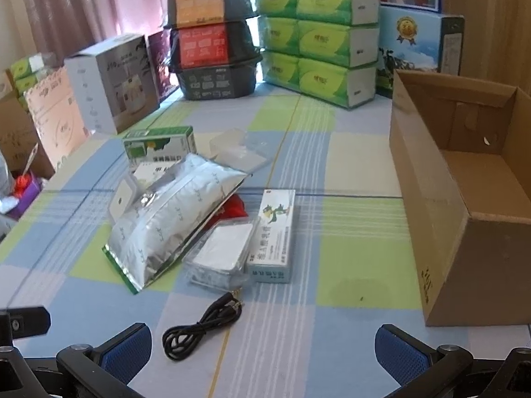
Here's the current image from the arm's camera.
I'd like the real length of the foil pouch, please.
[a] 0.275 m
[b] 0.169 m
[b] 0.169 m
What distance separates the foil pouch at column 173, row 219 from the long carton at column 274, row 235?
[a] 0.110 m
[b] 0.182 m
[a] 0.110 m
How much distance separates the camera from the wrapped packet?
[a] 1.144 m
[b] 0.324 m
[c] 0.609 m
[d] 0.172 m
[b] 0.324 m
